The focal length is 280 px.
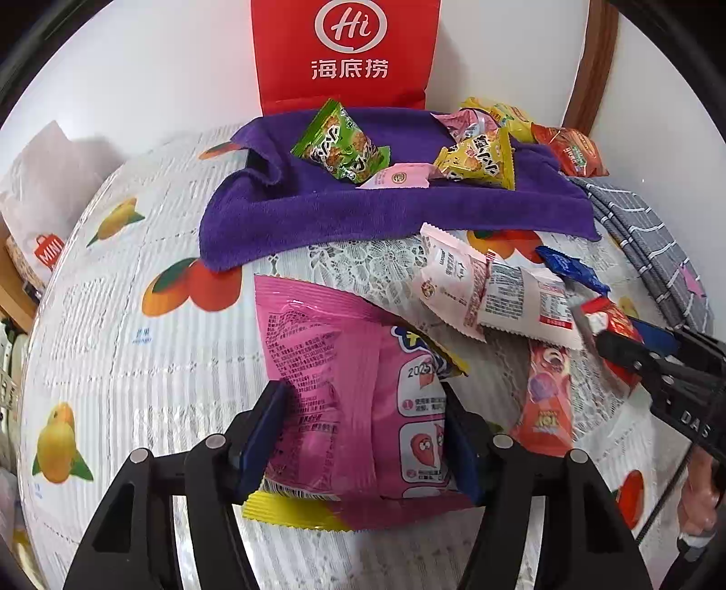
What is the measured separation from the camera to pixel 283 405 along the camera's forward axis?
3.83 inches

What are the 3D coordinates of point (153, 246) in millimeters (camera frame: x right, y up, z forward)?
(-174, 59, 185)

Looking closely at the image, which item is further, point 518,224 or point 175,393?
point 518,224

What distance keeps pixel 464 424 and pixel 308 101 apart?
1.222 feet

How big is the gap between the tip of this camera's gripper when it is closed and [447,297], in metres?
0.069

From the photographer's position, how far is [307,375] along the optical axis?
10.2 cm

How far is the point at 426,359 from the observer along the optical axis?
97 millimetres

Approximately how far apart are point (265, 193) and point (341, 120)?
0.291 feet

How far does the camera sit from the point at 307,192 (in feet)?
0.707

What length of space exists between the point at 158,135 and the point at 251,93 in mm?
177

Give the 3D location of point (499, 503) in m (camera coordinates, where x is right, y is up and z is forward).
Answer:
(0.034, -0.045, 0.049)

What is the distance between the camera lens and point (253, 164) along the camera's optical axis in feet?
0.622

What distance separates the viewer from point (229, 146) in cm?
29.0

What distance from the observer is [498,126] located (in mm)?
253

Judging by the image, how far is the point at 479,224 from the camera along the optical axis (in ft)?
0.640

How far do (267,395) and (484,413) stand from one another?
108 mm

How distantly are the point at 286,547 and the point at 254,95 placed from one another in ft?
1.723

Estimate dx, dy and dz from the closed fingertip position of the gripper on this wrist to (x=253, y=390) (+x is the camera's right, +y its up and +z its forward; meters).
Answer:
(-0.053, -0.003, 0.002)

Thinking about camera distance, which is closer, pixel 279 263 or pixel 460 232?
pixel 279 263

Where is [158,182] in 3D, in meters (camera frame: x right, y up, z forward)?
(-0.243, 0.162, 0.245)

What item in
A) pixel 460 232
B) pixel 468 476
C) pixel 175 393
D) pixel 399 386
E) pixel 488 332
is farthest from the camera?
pixel 460 232

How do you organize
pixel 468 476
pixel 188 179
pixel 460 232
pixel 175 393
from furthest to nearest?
pixel 188 179
pixel 460 232
pixel 175 393
pixel 468 476

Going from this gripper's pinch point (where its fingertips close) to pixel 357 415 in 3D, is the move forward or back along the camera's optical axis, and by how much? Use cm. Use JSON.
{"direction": "back", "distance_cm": 4.0}

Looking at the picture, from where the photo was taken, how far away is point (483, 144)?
201 mm

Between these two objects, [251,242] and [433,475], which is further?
[251,242]

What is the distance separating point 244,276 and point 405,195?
0.384 feet

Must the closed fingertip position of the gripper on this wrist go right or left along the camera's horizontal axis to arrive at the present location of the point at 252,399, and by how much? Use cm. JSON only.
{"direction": "left", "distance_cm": 5.3}
